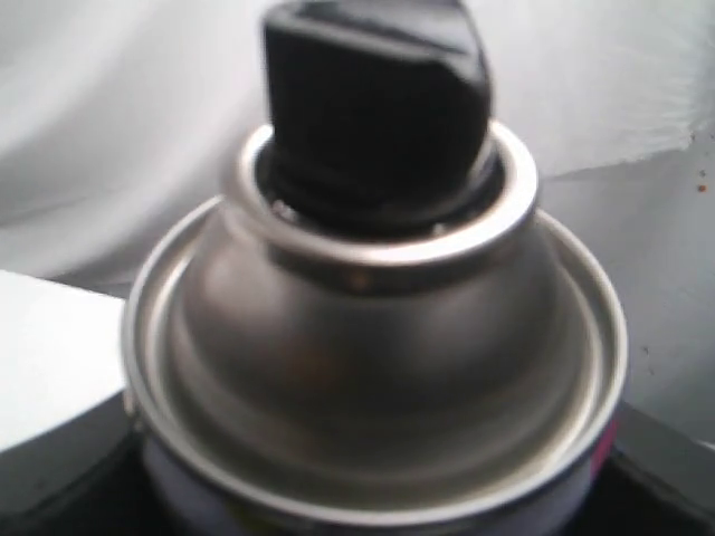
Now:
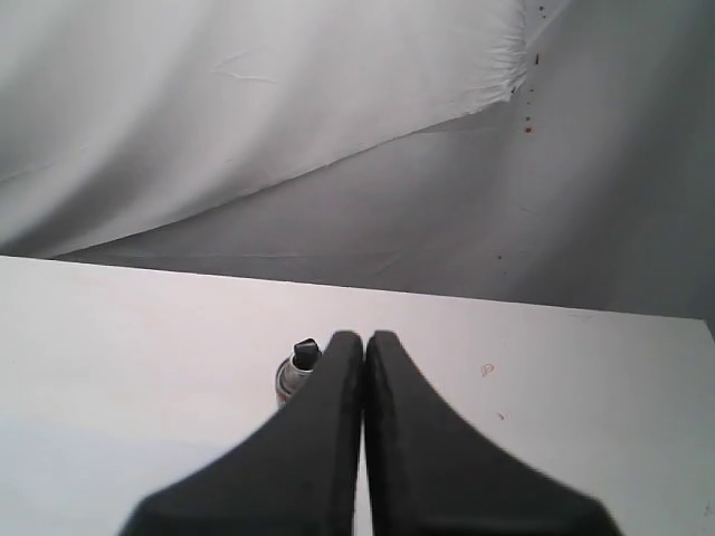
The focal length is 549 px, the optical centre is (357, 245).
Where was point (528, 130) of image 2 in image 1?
[702, 188]
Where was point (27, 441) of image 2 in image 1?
out of view
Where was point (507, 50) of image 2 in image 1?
[692, 83]
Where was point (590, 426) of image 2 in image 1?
out of view
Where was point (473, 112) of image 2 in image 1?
[631, 159]
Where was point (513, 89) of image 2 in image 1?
[693, 134]
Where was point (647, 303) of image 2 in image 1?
out of view
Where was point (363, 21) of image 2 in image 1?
[499, 40]
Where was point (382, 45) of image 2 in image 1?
[520, 69]
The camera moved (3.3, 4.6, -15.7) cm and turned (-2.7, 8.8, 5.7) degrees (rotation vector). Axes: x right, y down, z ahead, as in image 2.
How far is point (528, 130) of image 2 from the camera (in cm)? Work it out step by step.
Match in image 1: (702, 188)
Lens distortion: small
Without the rotation = (702, 188) rotated by (2.7, -8.8, -5.7) degrees = (588, 139)
Parallax in x = 588 - 528 = 60 px
Pixels from centre = 588 - 357 = 231 px
Depth = (focal length × move right - pixels from centre × move ahead) / parallax = (549 × 3.3 - 231 × (-15.7)) / 60 = (1811.7 - (-3626.7)) / 60 = 5438.4 / 60 = 90.6 cm
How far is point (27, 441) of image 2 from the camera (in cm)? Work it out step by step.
Match in image 1: out of view, so can't triangulate
Depth ≈ 57.7 cm
